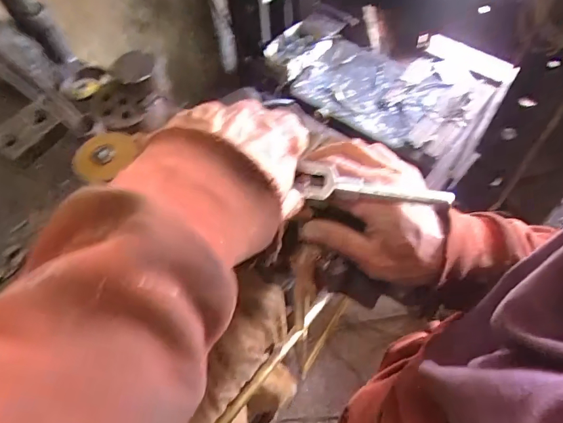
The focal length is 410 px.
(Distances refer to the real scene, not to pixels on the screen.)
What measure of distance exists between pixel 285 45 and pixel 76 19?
65.0 cm

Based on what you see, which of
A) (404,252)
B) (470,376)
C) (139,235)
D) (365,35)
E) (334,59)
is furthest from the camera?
(365,35)

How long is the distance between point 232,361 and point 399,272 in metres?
0.262

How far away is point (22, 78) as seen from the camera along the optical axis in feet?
1.700

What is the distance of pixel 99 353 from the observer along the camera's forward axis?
0.421ft

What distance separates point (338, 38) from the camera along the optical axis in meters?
1.404

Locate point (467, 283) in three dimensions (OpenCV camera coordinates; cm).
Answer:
(15.0, 5.8, 33.2)

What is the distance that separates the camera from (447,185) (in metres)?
1.130

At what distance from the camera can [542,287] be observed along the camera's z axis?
202 millimetres

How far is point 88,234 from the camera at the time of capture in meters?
0.159

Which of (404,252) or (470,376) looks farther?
(404,252)

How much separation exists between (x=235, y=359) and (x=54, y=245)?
371 mm

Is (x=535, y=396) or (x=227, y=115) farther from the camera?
(x=227, y=115)

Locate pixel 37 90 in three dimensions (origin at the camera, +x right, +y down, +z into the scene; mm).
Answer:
(-318, -157, 537)

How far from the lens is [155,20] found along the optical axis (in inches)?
52.11

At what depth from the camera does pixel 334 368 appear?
1289mm

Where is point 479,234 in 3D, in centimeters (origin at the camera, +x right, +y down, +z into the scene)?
(16.1, 1.8, 33.5)

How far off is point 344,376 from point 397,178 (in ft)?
3.630

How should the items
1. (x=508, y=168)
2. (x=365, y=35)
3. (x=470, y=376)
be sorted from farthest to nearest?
(x=365, y=35) > (x=508, y=168) > (x=470, y=376)

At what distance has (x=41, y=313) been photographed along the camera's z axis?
0.129m

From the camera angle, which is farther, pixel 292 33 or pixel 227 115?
pixel 292 33

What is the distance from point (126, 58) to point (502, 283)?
2.067 ft

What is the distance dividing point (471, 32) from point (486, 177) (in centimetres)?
44.7
